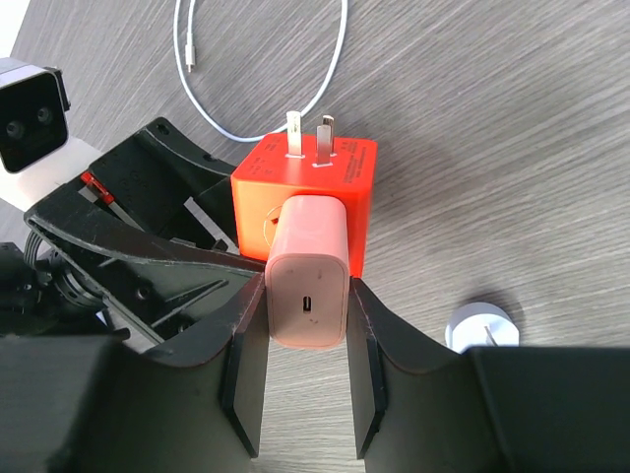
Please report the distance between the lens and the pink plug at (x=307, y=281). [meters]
0.128 m
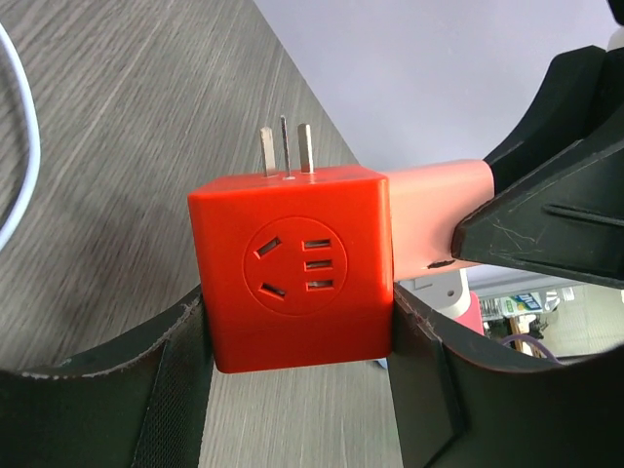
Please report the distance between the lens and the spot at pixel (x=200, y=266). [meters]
0.114 m
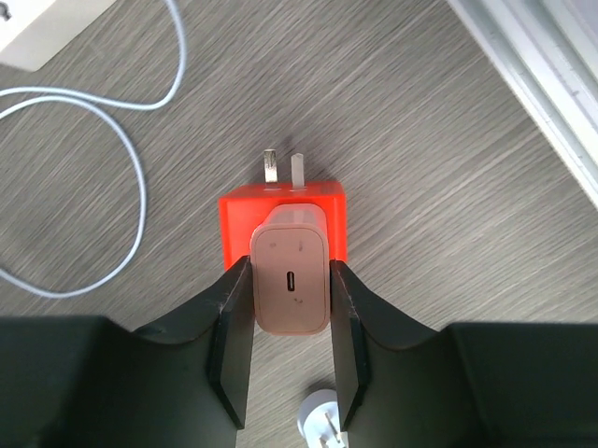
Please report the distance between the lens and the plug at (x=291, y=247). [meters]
0.128 m
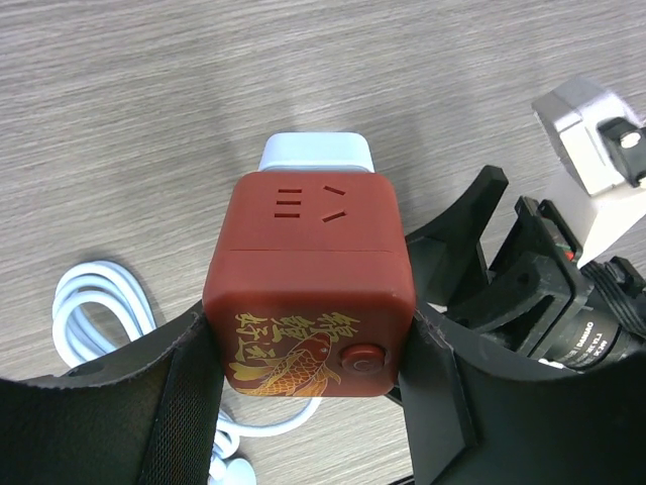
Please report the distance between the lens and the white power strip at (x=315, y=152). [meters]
0.162 m
